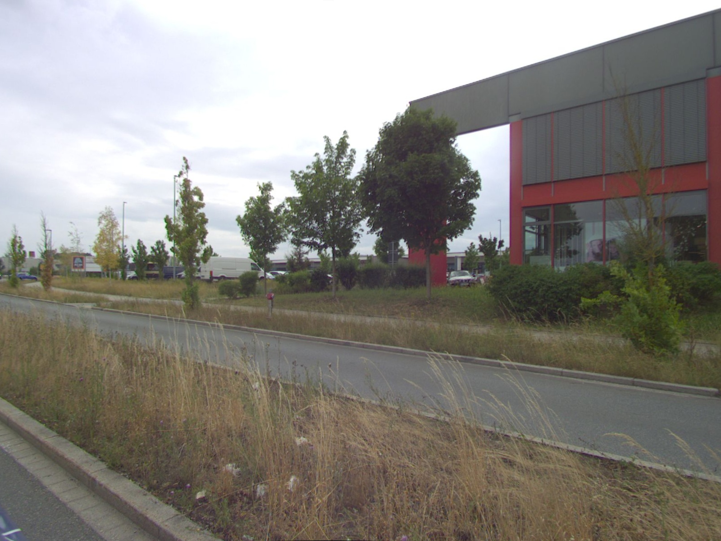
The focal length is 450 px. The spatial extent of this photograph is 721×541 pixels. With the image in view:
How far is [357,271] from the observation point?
2771 centimetres

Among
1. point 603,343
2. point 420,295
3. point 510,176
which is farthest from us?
point 510,176

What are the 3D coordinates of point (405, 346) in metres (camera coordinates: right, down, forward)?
(1.02, 1.68, 10.35)

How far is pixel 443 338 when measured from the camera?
9.81 meters

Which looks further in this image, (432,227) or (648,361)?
(432,227)

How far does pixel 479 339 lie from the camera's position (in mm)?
9849

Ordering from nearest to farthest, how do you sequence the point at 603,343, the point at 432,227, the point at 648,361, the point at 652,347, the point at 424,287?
the point at 648,361 < the point at 652,347 < the point at 603,343 < the point at 432,227 < the point at 424,287

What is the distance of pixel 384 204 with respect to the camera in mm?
18096

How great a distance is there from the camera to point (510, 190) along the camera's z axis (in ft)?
79.3

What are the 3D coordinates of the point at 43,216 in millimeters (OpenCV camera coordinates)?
(-20962, -3482, 28381)

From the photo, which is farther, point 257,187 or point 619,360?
point 257,187

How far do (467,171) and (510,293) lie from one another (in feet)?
18.5

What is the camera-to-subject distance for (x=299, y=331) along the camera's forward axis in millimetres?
12423

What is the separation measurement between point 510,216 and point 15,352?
22.3 metres

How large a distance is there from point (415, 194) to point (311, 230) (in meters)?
6.50

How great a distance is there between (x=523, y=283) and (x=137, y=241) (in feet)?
156

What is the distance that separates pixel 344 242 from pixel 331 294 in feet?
10.2

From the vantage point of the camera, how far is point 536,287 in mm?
14685

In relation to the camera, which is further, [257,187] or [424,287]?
[257,187]

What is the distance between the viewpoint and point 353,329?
11365 mm

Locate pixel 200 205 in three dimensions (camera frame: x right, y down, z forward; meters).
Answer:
(-6.43, -2.52, 17.62)

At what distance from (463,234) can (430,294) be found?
3022mm

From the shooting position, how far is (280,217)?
83.2ft
